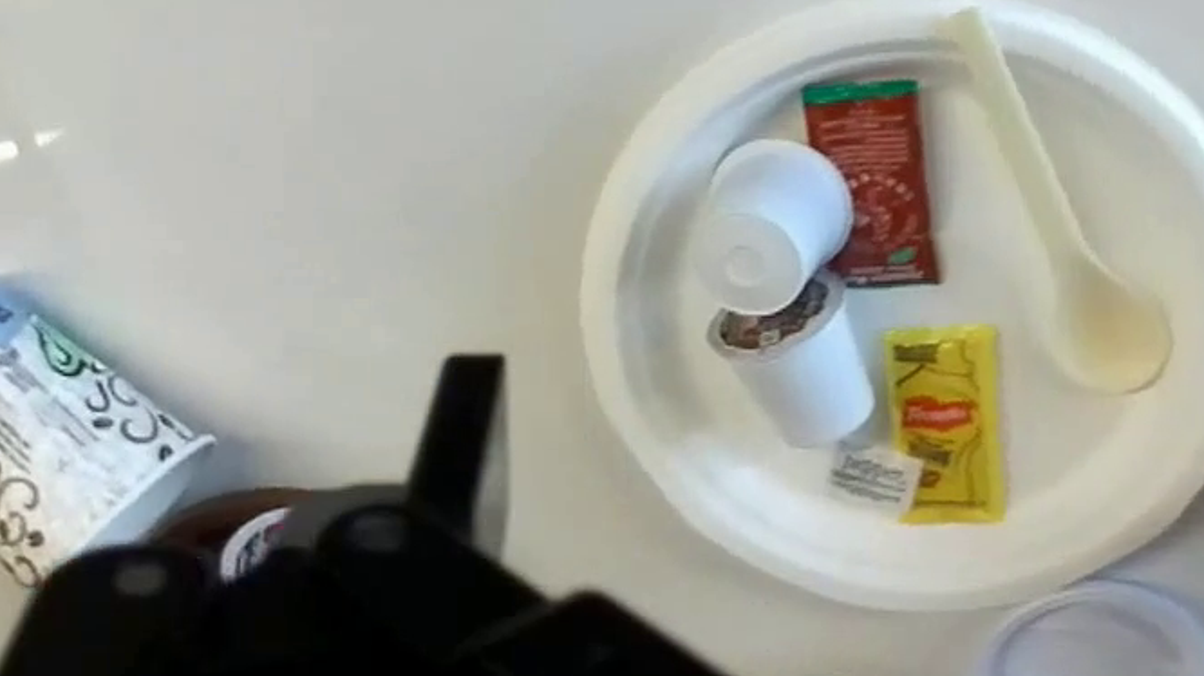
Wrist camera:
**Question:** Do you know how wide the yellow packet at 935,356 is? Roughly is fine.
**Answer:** about 36 mm

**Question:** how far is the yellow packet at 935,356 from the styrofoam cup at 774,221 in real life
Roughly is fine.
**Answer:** about 97 mm

